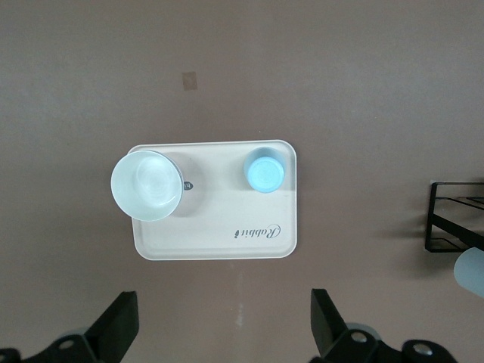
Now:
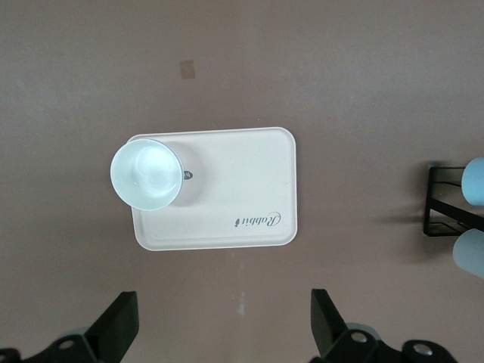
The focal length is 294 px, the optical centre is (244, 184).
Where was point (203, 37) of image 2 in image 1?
[205, 49]
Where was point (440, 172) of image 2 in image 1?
[443, 187]
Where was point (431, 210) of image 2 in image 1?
[433, 226]
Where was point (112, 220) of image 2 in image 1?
[112, 228]
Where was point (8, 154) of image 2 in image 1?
[12, 162]
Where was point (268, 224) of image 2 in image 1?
[268, 236]
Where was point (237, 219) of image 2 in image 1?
[237, 231]
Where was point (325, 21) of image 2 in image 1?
[328, 35]
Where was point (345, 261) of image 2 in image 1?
[344, 275]
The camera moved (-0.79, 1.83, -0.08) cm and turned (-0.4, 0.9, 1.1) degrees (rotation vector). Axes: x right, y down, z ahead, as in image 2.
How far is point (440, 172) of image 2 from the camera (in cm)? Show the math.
In image 1: (443, 187)
Lens distortion: small
Corrected for the turn = (443, 187) rotated by (0.4, -0.9, -1.1) degrees = (436, 181)
Disparity in y = 181 - 172 = 9 px, too small to triangulate
Estimated depth ~ 52.9 cm
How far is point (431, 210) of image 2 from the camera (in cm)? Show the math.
In image 1: (433, 226)
Lens distortion: small
Corrected for the turn = (433, 226) rotated by (0.4, -0.9, -1.1) degrees = (427, 220)
Disparity in y = 220 - 210 = 10 px
Pixels from centre = 220 - 184 = 36 px
Depth = (focal length * move down - pixels from centre * move ahead) / disparity = (294 * 1.83 - 36 * (-0.08)) / 10 = (538.02 - (-2.88)) / 10 = 540.9 / 10 = 54.1 cm
